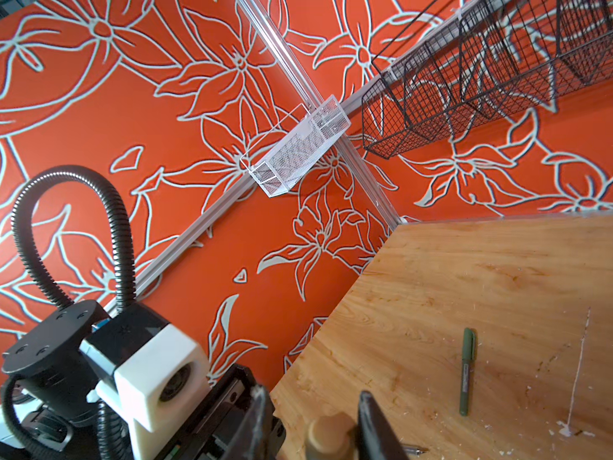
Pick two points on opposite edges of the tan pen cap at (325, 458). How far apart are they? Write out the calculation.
True span: about 1.4 cm
Edge pixels: (305, 458), (354, 459)
Apparent span = sqrt((354 - 305)^2 + (459 - 458)^2) = 49 px
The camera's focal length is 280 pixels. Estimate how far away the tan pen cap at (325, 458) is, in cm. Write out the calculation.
Distance = focal length * true span / apparent span = 280 * 1.4 / 49 = 8.0 cm
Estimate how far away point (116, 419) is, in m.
0.154
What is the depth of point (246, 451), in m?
0.068
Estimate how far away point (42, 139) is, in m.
0.582
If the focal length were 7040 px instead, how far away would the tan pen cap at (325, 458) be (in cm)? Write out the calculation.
Distance = focal length * true span / apparent span = 7040 * 1.4 / 49 = 201.1 cm
